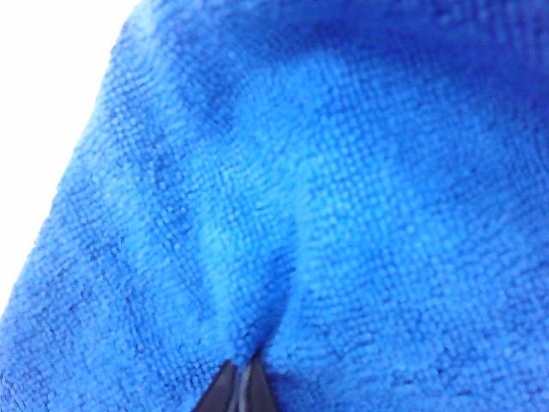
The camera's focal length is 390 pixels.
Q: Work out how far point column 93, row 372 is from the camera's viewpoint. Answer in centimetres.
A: The camera is 11.0cm from point column 93, row 372.
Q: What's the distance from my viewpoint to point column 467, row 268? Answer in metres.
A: Its depth is about 0.088m.
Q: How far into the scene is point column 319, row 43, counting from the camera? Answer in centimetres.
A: About 8.8cm from the camera.
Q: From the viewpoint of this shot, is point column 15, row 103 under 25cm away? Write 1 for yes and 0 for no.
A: 1
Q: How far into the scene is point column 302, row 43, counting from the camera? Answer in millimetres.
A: I'd say 88mm.
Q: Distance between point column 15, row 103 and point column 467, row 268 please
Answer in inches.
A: Just about 5.7in.
